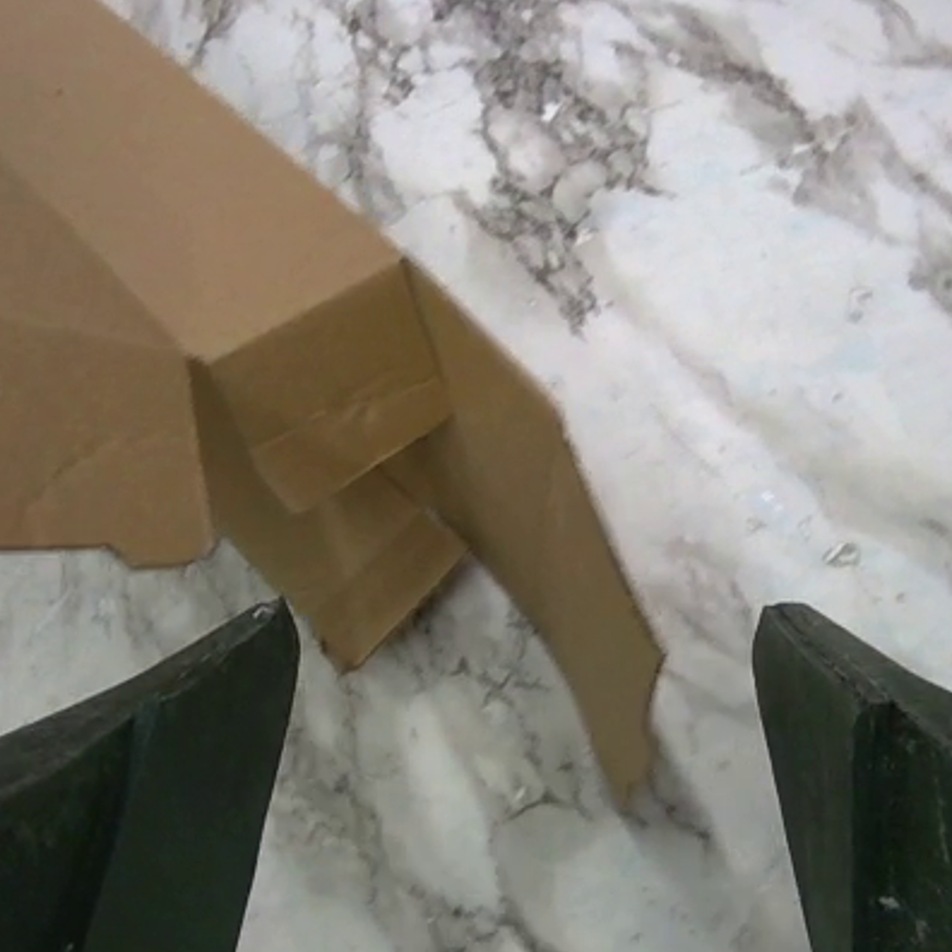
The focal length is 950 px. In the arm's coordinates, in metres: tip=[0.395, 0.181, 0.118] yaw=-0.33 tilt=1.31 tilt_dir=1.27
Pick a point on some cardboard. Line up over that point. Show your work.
Cardboard: at (90, 325)
Spot straight below the gripper: (585, 733)
Offset right in the image ≈ -0.074 m
Offset up in the image ≈ 0.052 m
Image right, in the arm's axes = (cos(yaw), sin(yaw)) = (cos(-0.33), sin(-0.33)) = (0.946, -0.324)
Image up, in the arm's axes = (-sin(yaw), cos(yaw)) = (0.324, 0.946)
Move = offset right × image right + offset up × image up = -0.074 × (0.946, -0.324) + 0.052 × (0.324, 0.946) = (-0.053, 0.073) m
Goal = tip + move = (0.395, 0.181) + (-0.053, 0.073) = (0.342, 0.254) m
Length of the move = √((-0.053)² + 0.073²) = 0.090 m
Lined up to begin with (within 0.02 m)? 0.090 ≥ 0.02, so no
